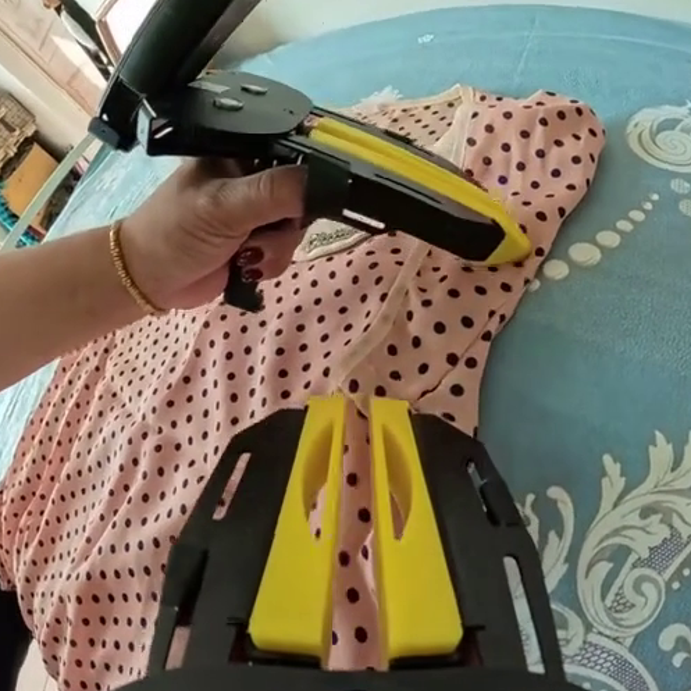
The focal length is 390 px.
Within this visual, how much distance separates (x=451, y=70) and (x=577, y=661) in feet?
1.833

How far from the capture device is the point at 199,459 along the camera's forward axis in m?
0.270

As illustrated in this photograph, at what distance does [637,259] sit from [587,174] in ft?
0.253

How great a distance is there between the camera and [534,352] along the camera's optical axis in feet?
0.685

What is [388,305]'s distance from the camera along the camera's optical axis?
24.9cm

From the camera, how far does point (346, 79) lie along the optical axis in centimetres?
50.9

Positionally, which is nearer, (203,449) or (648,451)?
(648,451)

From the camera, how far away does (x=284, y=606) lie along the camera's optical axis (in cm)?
5.7

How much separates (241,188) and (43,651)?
45.4cm

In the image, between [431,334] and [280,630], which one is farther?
[431,334]

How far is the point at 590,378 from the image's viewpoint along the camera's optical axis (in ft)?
0.611

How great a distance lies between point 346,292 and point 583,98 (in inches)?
11.94

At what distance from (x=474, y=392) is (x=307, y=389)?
0.105 m

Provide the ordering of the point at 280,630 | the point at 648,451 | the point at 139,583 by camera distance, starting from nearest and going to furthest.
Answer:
the point at 280,630 < the point at 648,451 < the point at 139,583

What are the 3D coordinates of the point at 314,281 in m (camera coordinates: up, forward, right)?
(0.052, 0.316, -0.025)

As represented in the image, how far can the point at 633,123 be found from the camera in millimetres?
261

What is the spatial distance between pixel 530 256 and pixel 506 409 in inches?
3.97

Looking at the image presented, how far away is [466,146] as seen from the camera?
303 mm

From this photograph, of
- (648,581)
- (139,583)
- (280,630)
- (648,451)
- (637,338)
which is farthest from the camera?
(139,583)

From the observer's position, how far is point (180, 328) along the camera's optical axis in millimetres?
362

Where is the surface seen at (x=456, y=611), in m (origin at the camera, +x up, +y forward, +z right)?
(-0.046, 0.056, 0.020)

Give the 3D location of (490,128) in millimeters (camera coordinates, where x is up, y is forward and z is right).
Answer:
(186, 294, 118)

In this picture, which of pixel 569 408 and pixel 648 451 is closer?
pixel 648 451
